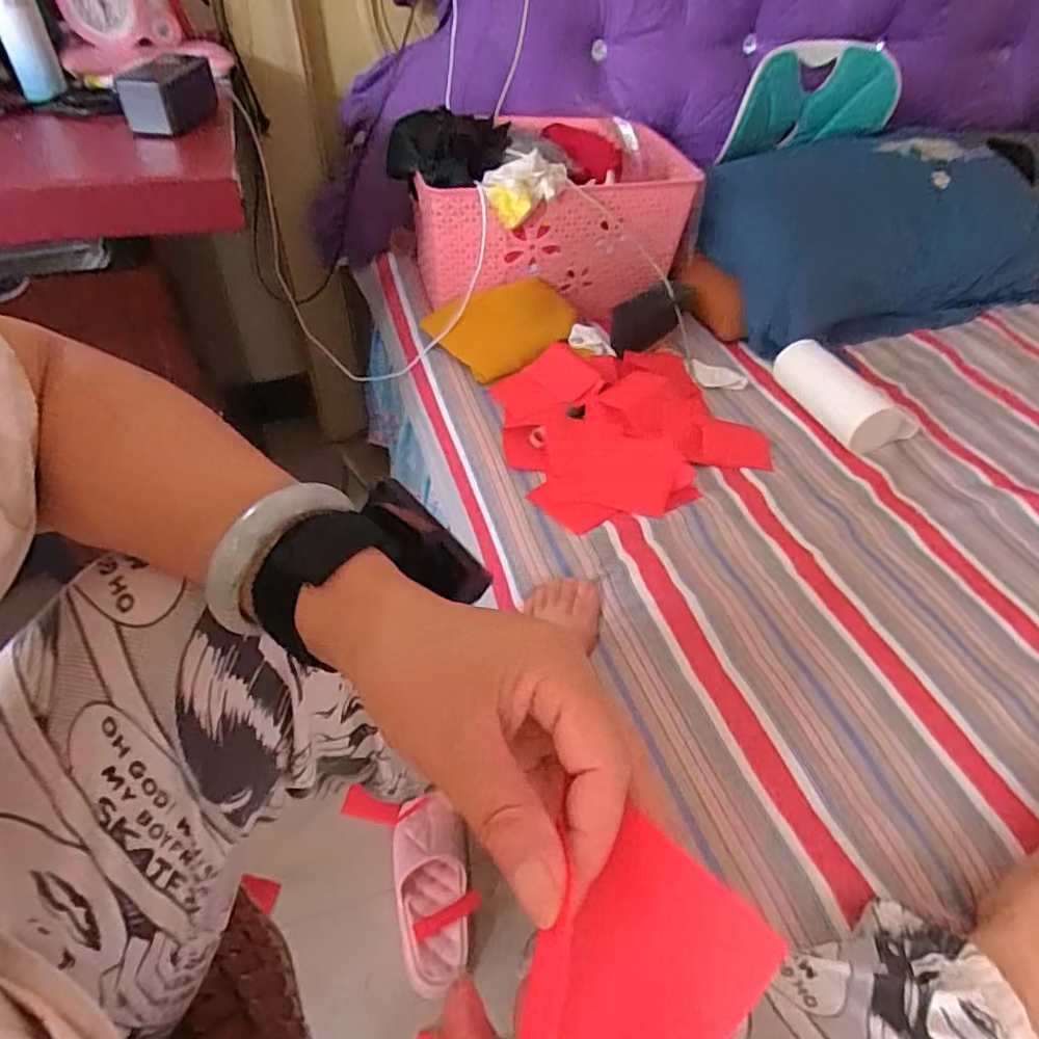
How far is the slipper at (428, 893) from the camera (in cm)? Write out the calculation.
Edge pixels: (425, 794), (436, 1000)
True size across the view ≈ 27.9 cm
Size in the image = √((436 − 425)² + (1000 − 794)²) = 206 px
Focal length ≈ 630 px
Depth = focal length × true size ÷ size in the image = 630 × 27.9 ÷ 206 = 85.3 cm
